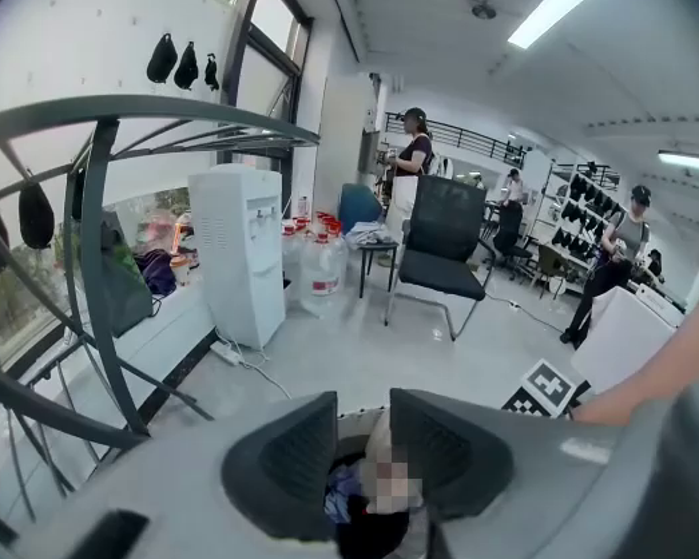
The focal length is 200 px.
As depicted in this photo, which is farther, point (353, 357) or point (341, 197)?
point (341, 197)

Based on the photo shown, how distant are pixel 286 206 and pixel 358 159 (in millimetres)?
879

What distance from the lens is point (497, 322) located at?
147.4 cm

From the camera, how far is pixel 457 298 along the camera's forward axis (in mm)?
1715

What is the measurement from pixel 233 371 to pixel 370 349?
0.732 m

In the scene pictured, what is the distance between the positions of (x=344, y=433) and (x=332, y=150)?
2.124m

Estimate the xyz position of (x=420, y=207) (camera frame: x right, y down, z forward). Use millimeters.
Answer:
(466, -481, 1265)

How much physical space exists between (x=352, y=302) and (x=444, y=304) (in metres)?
0.801

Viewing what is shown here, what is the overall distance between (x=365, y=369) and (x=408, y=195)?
152.2cm

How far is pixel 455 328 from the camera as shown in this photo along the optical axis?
4.375ft

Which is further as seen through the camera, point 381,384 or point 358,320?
point 358,320

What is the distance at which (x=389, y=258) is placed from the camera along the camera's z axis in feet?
7.537

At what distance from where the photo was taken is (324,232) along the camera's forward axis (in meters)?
1.254

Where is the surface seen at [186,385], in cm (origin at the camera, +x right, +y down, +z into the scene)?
(-75.9, 47.7, 71.7)

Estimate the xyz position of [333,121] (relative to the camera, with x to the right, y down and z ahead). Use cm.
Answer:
(-16.2, -150.7, 165.8)

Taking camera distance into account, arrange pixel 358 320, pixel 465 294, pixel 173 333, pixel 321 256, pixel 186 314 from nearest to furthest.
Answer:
1. pixel 173 333
2. pixel 186 314
3. pixel 465 294
4. pixel 321 256
5. pixel 358 320

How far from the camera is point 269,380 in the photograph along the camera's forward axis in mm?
838

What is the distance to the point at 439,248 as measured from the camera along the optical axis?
1317 mm

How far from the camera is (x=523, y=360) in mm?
1083

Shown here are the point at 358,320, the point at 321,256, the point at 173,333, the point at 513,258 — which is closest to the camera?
the point at 173,333

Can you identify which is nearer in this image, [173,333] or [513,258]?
[173,333]

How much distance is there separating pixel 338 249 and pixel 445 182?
85.4 cm

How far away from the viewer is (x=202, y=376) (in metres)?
0.782
